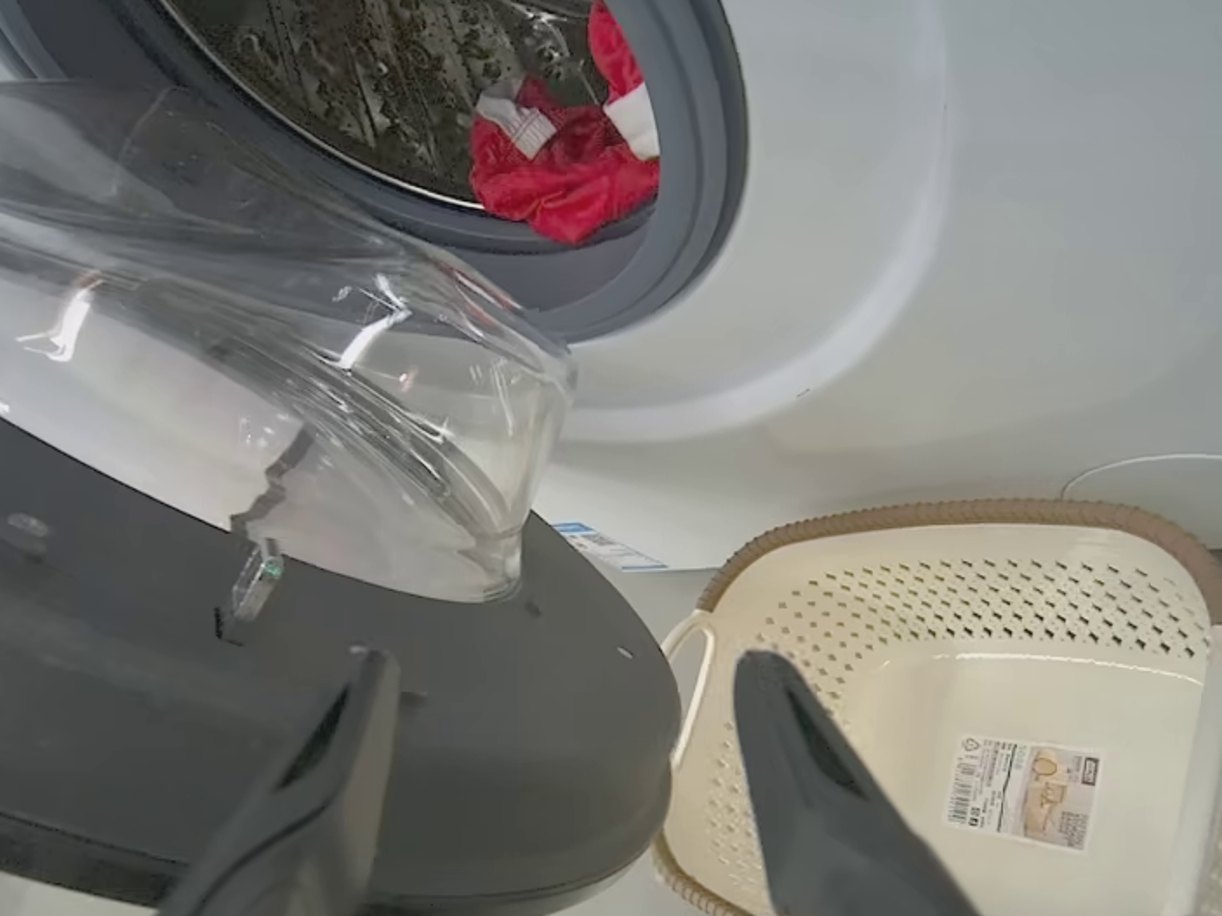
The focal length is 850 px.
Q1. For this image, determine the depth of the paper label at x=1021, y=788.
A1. Roughly 50.2 cm.

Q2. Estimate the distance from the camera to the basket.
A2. Roughly 51.8 cm.

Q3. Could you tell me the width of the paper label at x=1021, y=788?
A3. Roughly 5.5 cm.

